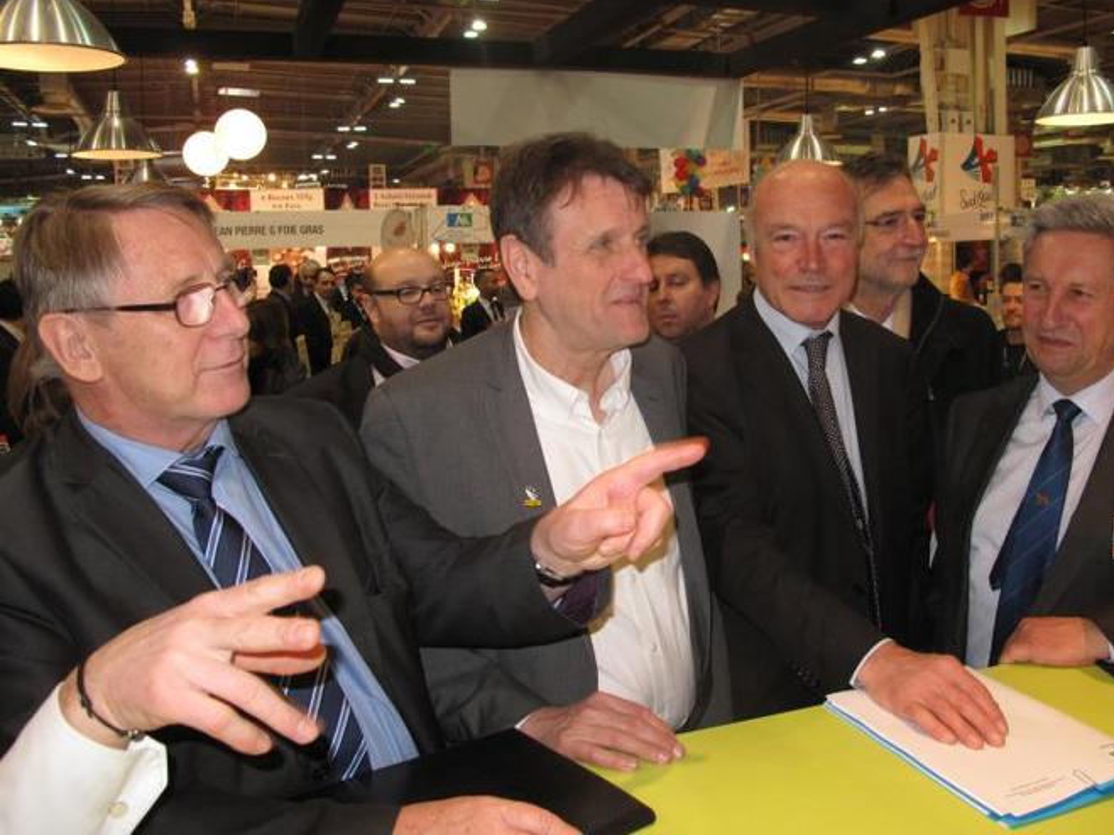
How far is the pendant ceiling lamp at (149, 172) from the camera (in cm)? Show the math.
Opposite edges: (125, 179), (167, 177)
True span ≈ 35.6 cm
Span in pixels = sqrt((167 - 125)^2 + (179 - 177)^2) = 42 px
Focal length ≈ 960 px
Depth = focal length * true span / span in pixels = 960 * 35.6 / 42 = 813.7 cm
